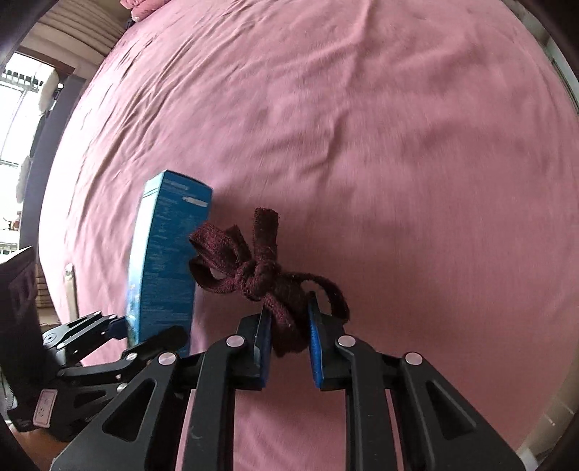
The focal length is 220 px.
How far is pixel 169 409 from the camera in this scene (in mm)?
44

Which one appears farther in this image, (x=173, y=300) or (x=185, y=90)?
(x=185, y=90)

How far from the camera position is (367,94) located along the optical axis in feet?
0.469

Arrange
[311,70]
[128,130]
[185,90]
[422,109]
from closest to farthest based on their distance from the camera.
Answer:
[422,109] → [311,70] → [185,90] → [128,130]

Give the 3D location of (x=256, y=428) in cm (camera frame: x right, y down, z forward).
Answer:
(-3.1, 18.0, 15.9)

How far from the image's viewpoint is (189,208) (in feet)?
0.529

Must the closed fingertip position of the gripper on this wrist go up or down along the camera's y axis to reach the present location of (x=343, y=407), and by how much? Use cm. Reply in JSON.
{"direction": "down", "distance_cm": 9.3}

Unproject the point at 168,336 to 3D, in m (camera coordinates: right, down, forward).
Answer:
(-0.093, 0.072, 0.143)

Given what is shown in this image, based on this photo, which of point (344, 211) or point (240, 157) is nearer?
point (344, 211)

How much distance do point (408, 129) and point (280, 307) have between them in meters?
0.150

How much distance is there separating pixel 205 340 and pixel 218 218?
112 mm

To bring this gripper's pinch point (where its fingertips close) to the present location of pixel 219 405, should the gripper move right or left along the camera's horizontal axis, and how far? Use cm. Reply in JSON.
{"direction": "left", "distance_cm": 1.9}

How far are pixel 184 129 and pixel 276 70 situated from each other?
124 mm

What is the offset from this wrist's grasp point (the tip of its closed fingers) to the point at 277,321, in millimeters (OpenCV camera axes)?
(-6, -1, -31)

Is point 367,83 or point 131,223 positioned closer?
point 367,83

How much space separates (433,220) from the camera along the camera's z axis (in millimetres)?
127

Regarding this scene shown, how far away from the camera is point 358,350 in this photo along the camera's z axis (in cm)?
6.7

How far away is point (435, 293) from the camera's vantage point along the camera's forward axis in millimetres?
124

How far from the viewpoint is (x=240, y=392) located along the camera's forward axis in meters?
0.166

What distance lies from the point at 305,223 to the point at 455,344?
0.475ft

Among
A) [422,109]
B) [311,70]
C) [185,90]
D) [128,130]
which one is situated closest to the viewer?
[422,109]

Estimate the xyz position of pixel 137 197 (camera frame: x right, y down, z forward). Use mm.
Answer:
(-196, -59, 236)

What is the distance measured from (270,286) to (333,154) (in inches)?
4.19

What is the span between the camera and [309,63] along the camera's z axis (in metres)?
0.161

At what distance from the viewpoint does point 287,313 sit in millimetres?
99

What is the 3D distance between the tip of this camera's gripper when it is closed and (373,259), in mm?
62

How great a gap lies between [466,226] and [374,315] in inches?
3.57
